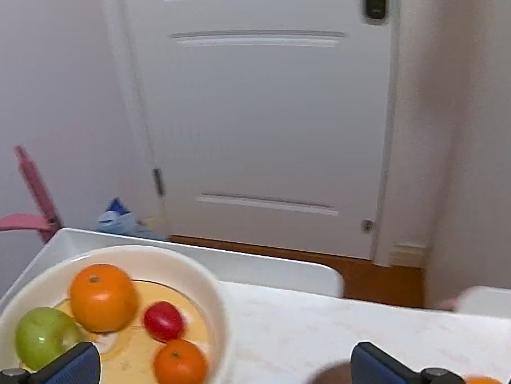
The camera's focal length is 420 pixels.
Query: Please determine how far apart the red fruit seen at (161,319) and the bowl seen at (171,269) are.
Result: The distance is about 0.061 metres.
Query: Report the depth value at the orange seen at (102,291).
Result: It's roughly 0.323 metres from the lens.
Query: what is distance of the red fruit seen at (161,319) to the camera
Result: 0.321 metres.
Query: width check, the orange seen at (102,291) vs 0.02 metres: is it wider
Result: Yep
